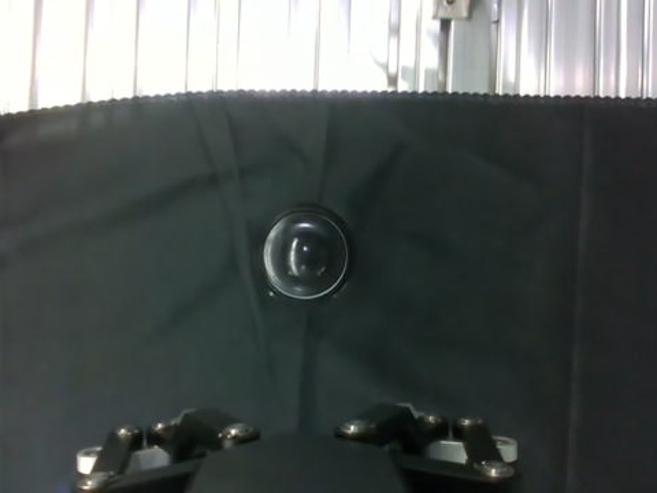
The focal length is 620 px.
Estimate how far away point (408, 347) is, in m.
0.48
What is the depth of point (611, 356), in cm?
48.9
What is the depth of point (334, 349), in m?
0.48
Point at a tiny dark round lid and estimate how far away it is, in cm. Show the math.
Pixel: (308, 238)
Endpoints: (306, 208), (306, 299)
Span in the image = 299 - 208 = 91 px
True span ~ 5.5 cm
Distance = focal length * true span / span in the image = 620 * 5.5 / 91 = 37.5 cm
